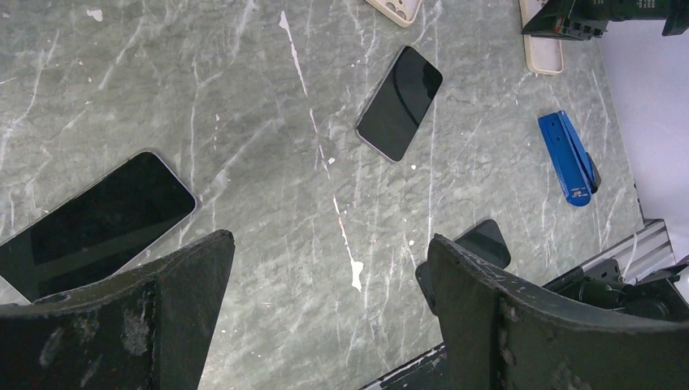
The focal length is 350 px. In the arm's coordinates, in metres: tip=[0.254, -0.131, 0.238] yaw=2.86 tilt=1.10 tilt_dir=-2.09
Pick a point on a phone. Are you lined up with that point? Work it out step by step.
Phone: at (393, 115)
Going straight down, the gripper lands at: (243, 245)
Gap right in the picture: about 0.170 m
Gap up in the picture: about 0.163 m
Picture right, in the arm's axes = (cos(yaw), sin(yaw)) = (cos(2.86), sin(2.86)) = (-0.961, 0.278)
Picture up, in the arm's axes = (-sin(yaw), cos(yaw)) = (-0.278, -0.961)
Move = gap right * picture right + gap up * picture up = 0.170 * (-0.961, 0.278) + 0.163 * (-0.278, -0.961) = (-0.209, -0.109) m
Goal = tip + move = (0.254, -0.131) + (-0.209, -0.109) = (0.045, -0.240) m
Length of the move = sqrt((-0.209)^2 + (-0.109)^2) = 0.236 m
Lined up (within 0.02 m)? 0.236 >= 0.02, so no
